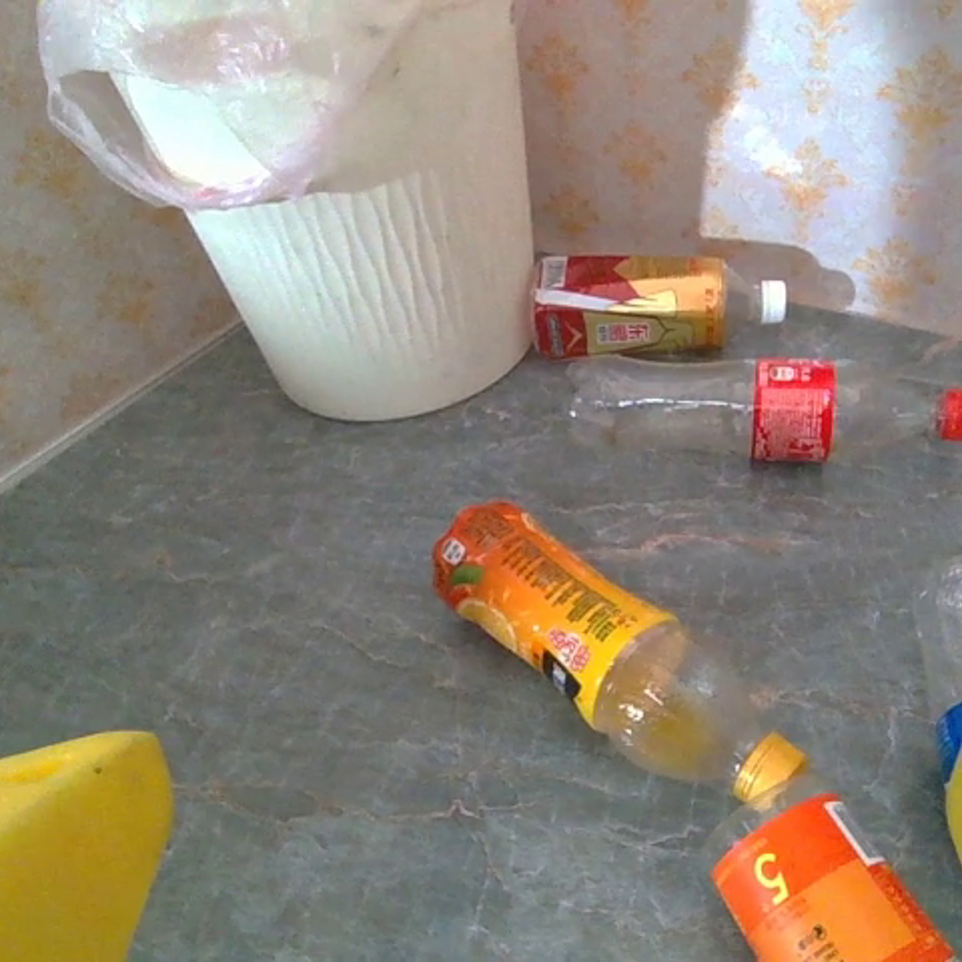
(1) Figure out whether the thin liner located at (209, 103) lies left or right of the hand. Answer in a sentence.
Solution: To bring the tool in line with the thin liner located at (209, 103), nudge it left.
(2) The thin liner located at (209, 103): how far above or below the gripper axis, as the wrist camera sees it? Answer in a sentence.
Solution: Seen from the wrist camera, the thin liner located at (209, 103) sits off the gripper axis vertically, at 69 millimeters up.
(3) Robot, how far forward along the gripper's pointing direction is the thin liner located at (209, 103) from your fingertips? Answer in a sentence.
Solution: Moving straight along its axis, the tool tip reaches the level of the thin liner located at (209, 103) after 379 millimeters.
